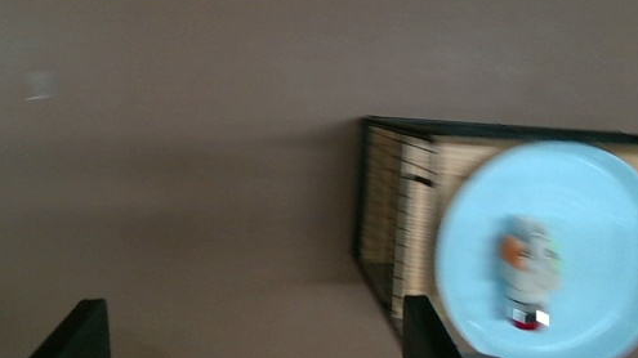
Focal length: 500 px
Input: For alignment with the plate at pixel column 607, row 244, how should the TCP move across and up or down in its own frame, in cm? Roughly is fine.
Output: 27 cm to the right, 6 cm down
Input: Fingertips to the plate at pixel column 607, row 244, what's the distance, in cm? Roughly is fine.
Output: 36 cm
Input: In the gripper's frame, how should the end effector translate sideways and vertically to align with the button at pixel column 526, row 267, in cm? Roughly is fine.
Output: 19 cm to the right, 7 cm down
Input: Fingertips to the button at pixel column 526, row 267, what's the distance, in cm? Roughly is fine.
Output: 30 cm
